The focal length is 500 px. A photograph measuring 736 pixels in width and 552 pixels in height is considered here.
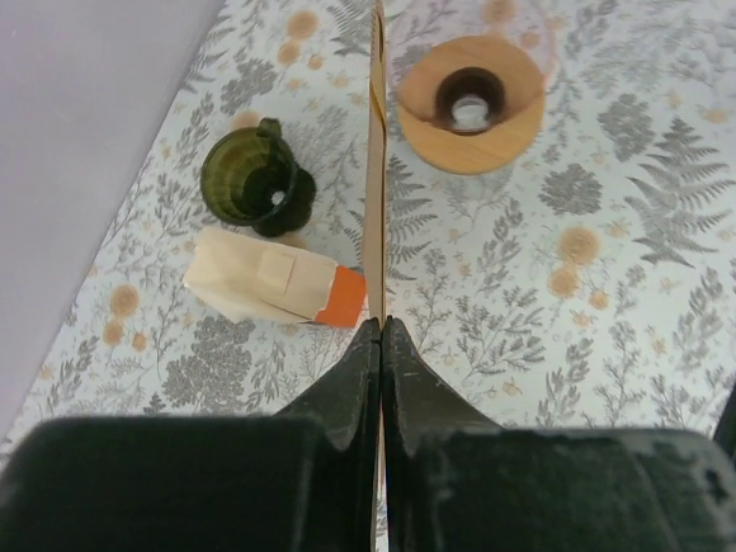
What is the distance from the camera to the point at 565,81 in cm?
53.0

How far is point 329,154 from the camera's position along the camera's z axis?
0.58 m

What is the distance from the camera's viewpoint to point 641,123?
0.51 meters

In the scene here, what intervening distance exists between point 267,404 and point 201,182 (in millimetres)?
250

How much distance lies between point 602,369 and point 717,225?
0.604 feet

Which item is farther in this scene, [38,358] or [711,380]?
[38,358]

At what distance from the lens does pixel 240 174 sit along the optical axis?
555 mm

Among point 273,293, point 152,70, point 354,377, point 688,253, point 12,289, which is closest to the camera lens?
point 354,377

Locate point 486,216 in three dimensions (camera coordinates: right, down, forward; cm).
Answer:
(12.8, -6.4, 53.0)

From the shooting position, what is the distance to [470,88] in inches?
15.90

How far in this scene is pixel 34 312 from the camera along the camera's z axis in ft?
1.96

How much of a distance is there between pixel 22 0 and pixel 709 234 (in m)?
0.69

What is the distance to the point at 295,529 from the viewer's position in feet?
0.11

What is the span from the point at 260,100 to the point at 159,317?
29.2cm

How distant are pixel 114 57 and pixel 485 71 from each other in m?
0.42

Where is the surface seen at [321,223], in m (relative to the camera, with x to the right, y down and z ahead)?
(-0.053, -0.060, 0.573)

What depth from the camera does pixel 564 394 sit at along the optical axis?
1.595 feet

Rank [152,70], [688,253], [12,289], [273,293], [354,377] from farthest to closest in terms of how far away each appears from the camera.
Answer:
[152,70]
[12,289]
[688,253]
[273,293]
[354,377]

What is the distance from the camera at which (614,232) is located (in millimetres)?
496

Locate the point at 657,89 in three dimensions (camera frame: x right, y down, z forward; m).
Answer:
(0.306, -0.197, 0.505)

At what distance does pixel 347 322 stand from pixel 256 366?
127mm

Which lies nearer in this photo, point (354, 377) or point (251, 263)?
point (354, 377)

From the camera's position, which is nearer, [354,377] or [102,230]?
[354,377]
